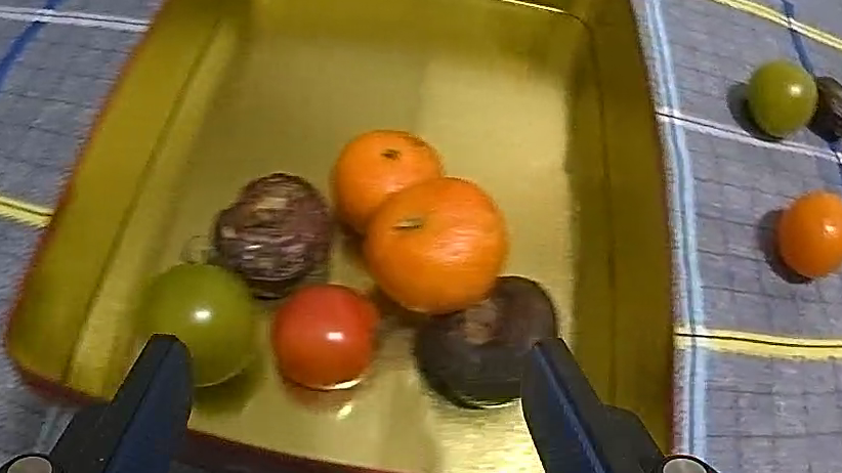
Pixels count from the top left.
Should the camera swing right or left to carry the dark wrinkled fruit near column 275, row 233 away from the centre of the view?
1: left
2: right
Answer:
2: right
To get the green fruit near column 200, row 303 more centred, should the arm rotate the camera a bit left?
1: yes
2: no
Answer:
1: yes
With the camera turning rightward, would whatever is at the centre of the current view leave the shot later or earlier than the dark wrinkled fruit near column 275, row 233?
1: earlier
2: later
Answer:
2: later
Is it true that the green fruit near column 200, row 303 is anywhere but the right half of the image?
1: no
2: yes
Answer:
2: yes
